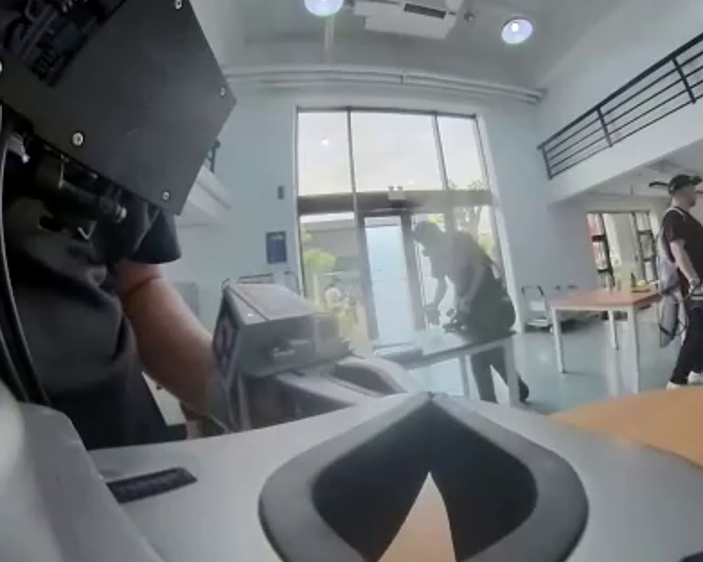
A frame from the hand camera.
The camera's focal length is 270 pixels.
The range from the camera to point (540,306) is 15.8 ft.
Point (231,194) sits 16.4 ft from the camera.
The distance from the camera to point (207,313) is 16.1 ft.
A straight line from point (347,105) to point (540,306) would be 20.3 ft long.
